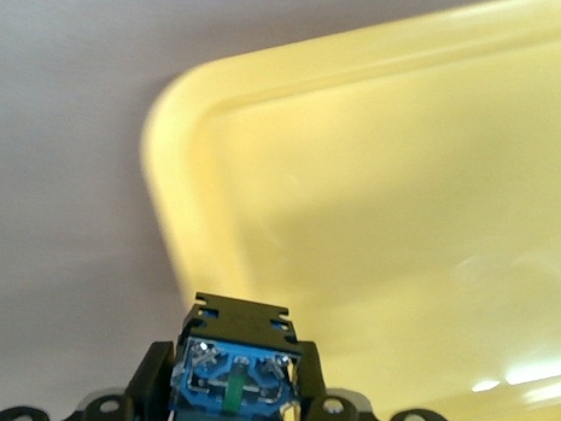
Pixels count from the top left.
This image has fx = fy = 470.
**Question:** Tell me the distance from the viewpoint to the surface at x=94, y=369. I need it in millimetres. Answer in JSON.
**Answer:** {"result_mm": 244}

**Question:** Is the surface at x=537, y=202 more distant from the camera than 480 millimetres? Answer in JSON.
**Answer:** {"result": false}

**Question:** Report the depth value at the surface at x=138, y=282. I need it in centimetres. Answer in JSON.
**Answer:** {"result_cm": 22.7}

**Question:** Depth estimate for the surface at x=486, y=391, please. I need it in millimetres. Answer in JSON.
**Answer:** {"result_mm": 277}

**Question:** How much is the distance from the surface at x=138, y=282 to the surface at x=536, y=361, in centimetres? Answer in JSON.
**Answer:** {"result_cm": 22.7}

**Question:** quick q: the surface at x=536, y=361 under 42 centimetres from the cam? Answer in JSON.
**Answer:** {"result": true}

